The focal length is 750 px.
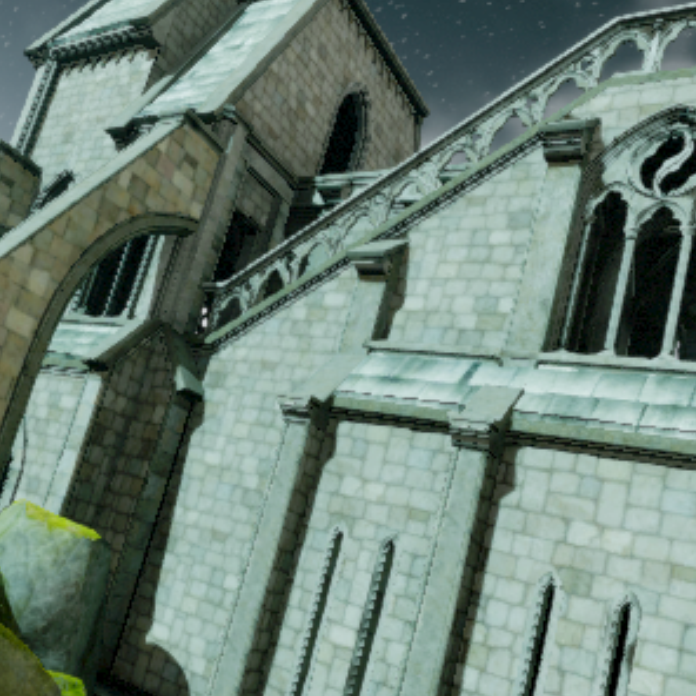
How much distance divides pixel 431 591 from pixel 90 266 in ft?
29.4

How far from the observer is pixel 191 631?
46.1ft

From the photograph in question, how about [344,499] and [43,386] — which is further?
[43,386]

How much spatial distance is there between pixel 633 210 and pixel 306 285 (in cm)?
615

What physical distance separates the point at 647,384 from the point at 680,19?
269 inches

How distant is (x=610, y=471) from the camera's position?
10886 mm

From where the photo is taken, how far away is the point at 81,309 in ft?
59.6

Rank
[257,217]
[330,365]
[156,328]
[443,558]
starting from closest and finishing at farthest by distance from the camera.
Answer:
[443,558], [330,365], [156,328], [257,217]

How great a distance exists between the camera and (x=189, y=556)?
14.7 metres

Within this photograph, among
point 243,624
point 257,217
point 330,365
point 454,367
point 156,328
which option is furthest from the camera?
point 257,217

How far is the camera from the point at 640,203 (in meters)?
13.4

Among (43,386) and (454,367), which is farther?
(43,386)

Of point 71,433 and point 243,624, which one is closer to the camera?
point 243,624

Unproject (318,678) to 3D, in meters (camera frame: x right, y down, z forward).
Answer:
(-0.50, 5.22, 11.52)

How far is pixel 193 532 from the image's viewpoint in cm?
1491

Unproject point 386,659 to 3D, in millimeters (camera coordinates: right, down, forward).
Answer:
(539, 4717, 11178)

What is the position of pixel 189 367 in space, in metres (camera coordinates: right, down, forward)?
(-3.54, 0.46, 16.18)

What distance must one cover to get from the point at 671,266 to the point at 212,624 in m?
13.0

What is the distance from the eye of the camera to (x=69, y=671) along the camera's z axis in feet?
38.0

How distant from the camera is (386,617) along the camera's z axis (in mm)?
11436

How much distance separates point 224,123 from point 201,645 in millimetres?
11716

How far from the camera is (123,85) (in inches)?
823

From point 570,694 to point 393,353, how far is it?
20.7ft
